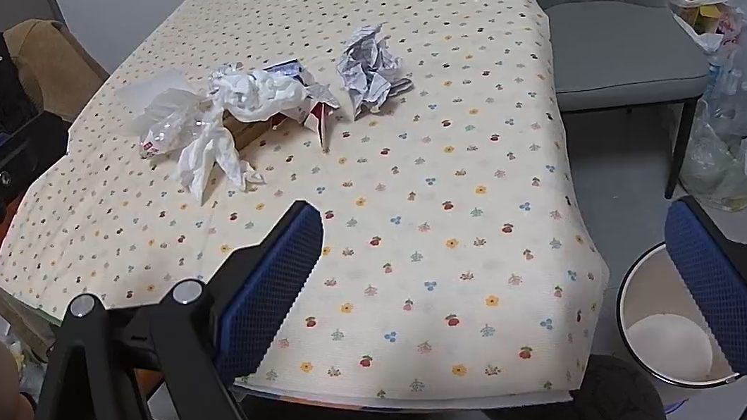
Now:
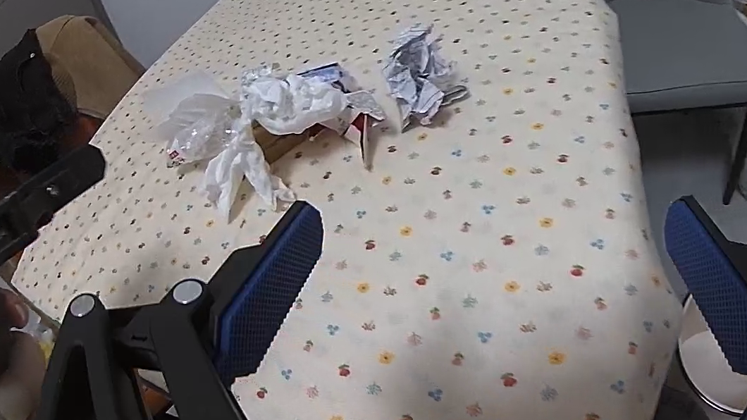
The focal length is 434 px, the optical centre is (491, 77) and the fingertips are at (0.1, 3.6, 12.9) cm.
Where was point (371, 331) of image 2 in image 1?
[333, 286]
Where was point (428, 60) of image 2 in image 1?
[377, 55]
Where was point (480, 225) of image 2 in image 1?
[424, 194]
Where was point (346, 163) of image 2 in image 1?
[306, 147]
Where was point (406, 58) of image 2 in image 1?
[358, 54]
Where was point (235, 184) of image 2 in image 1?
[207, 170]
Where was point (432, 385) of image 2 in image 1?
[387, 329]
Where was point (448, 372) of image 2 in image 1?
[400, 317]
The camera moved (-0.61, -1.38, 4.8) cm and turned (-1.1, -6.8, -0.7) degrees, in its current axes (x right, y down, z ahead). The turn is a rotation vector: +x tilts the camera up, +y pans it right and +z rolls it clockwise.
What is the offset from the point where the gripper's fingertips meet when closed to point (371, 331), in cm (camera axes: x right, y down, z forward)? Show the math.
Same point in image 1: (333, 286)
Lens distortion: too large to triangulate
Depth ~ 20.6 cm
Right of the camera ~ -6.7 cm
Down from the camera ~ 14.2 cm
Offset = (right, down, depth) - fingertips = (-6.7, 14.2, 20.6) - (0.1, 3.6, 12.9) = (-6.8, 10.6, 7.7) cm
Between the fingers? no
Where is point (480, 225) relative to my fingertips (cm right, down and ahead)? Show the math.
Same point in image 1: (424, 194)
Lens distortion: small
Corrected for the turn = (424, 194) rotated by (1.1, 6.8, 0.7) degrees = (475, 183)
Shift in y = 183 - 225 = -42 px
Pixels from centre = 183 - 77 = 106 px
Depth = (focal length * move down - pixels from centre * move ahead) / shift = (434 * (-1.38) - 106 * 4.8) / (-42) = (-598.92 - 508.8) / (-42) = -1107.72 / (-42) = 26.4 cm
Right of the camera ~ -0.7 cm
Down from the camera ~ 9.4 cm
Offset = (right, down, depth) - fingertips = (-0.7, 9.4, 26.4) - (0.1, 3.6, 12.9) = (-0.8, 5.8, 13.5) cm
Between the fingers? no
